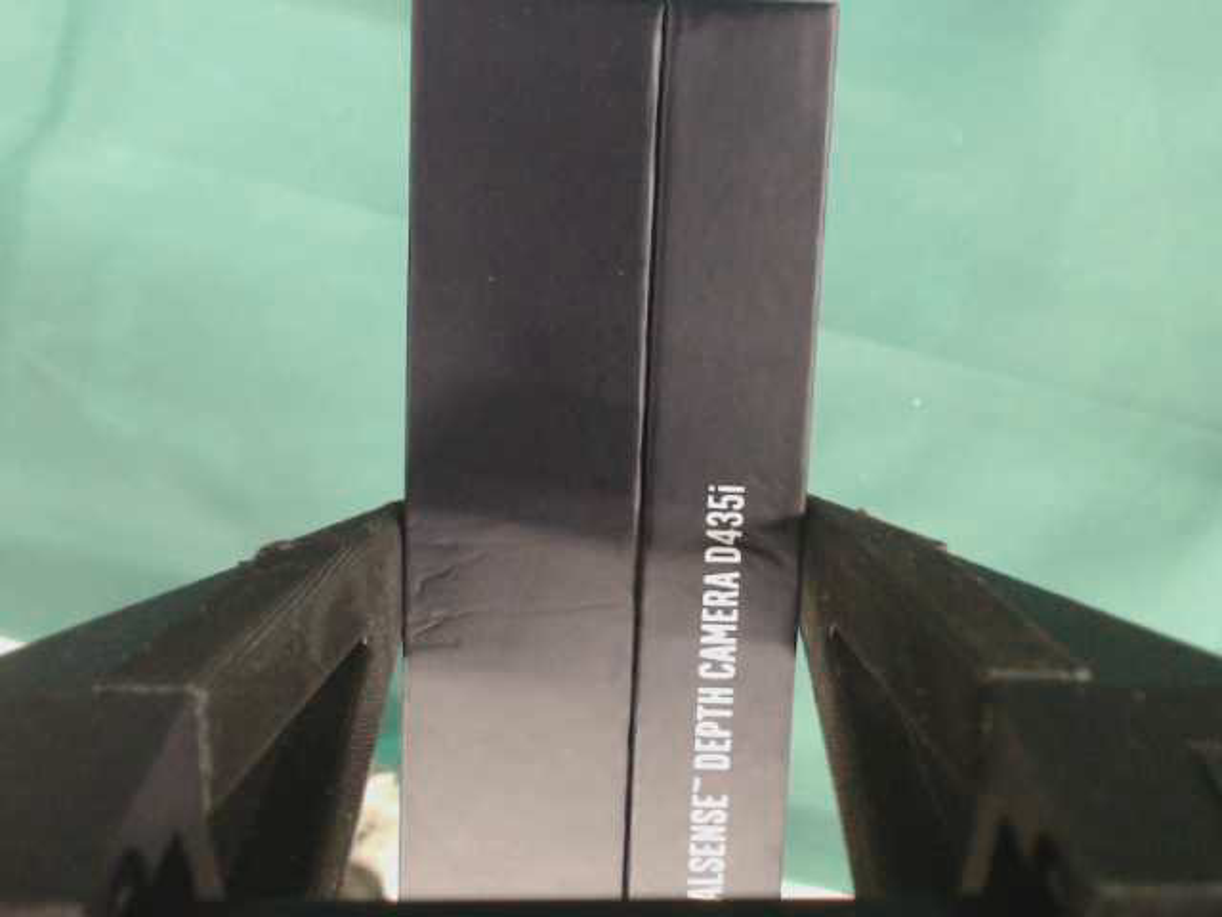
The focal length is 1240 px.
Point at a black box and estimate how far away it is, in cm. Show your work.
Pixel: (617, 153)
Edges: (410, 447), (805, 452)
Apparent size = √((805 − 410)² + (452 − 447)²) = 395 px
True size ≈ 4.6 cm
Distance = focal length × true size / apparent size = 1240 × 4.6 / 395 = 14.4 cm
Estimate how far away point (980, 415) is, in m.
0.487
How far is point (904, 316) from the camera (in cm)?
48.4
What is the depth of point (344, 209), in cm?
50.4
